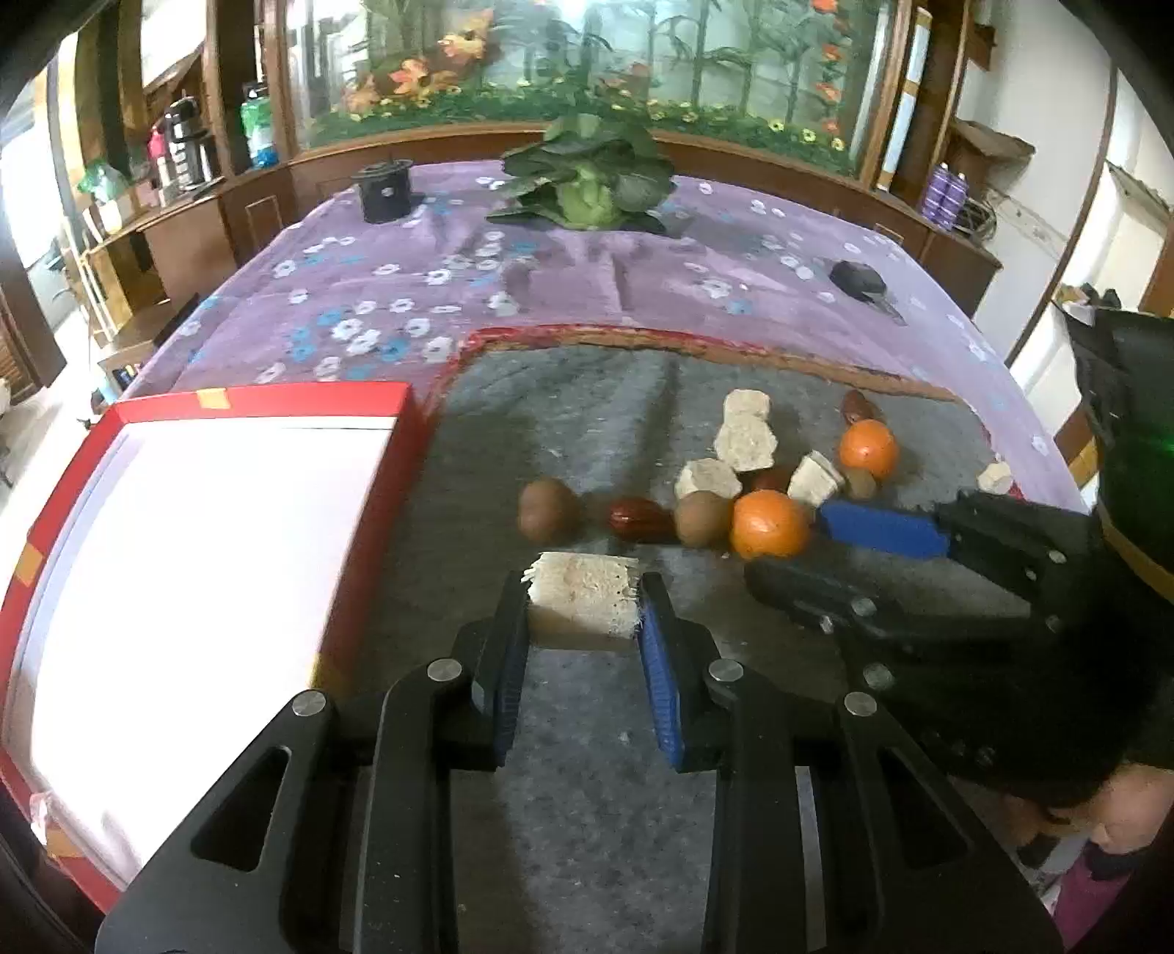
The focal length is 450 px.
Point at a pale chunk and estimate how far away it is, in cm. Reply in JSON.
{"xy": [584, 595], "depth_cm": 10.5}
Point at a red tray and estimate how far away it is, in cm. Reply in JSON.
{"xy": [353, 558], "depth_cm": 13.3}
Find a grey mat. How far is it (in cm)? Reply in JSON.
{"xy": [588, 845], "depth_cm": 10.6}
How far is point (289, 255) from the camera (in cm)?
34.9
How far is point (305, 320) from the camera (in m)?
0.28
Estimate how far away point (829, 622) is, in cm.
11.1
